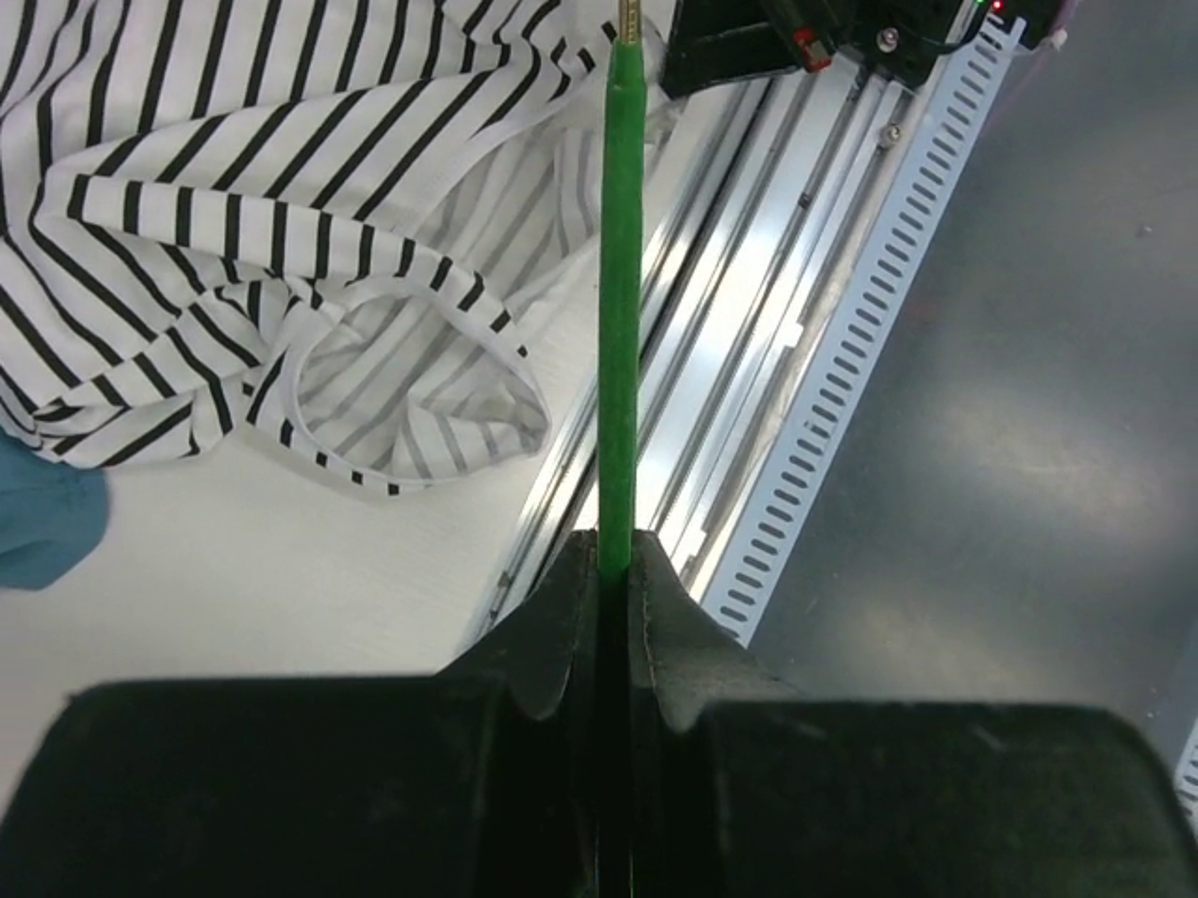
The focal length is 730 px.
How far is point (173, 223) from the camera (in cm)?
30.9
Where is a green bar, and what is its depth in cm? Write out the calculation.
Location: (622, 251)
Opposite edges: (613, 590), (626, 44)
Size in the image = sqrt((626 - 613)^2 + (590 - 44)^2) = 546 px
Physical size ≈ 8.2 cm
Distance from the camera = focal length * physical size / size in the image = 730 * 8.2 / 546 = 11.0 cm
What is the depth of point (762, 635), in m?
0.446
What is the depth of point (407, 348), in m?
0.393
